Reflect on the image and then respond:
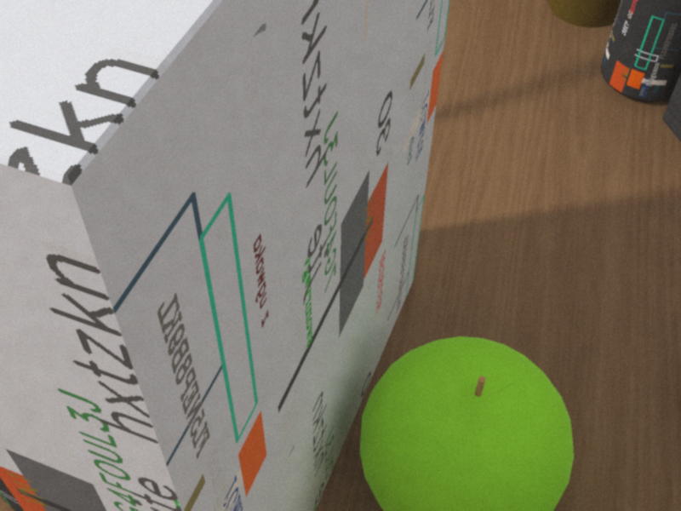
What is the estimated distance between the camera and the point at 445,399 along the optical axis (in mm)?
306

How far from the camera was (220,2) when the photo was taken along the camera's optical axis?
0.130 metres

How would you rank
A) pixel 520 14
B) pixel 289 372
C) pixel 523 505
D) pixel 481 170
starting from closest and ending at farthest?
1. pixel 289 372
2. pixel 523 505
3. pixel 481 170
4. pixel 520 14

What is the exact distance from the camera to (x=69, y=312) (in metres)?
0.134

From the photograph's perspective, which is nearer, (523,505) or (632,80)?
(523,505)

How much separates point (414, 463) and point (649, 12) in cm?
30.9

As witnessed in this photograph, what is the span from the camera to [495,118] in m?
0.511

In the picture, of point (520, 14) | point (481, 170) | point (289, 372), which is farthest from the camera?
point (520, 14)

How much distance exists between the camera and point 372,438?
1.045 feet

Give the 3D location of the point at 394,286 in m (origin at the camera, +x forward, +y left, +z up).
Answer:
(0.380, -0.024, -0.014)

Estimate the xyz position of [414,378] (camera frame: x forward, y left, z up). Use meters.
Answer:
(0.316, -0.028, -0.046)

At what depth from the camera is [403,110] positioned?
28.5 cm

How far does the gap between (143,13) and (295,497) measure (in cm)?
21.9

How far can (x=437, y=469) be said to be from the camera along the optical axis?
298 mm

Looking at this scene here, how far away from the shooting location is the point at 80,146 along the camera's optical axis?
4.30 inches

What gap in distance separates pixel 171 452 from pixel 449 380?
0.523 feet

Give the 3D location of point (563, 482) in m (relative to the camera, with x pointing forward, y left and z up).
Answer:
(0.314, -0.083, -0.084)

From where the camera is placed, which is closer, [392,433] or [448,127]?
[392,433]

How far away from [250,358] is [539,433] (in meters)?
0.143

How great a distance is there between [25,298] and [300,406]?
0.474ft

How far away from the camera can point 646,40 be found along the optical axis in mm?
486

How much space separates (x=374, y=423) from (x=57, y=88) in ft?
0.742

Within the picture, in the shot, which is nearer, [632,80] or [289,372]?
[289,372]
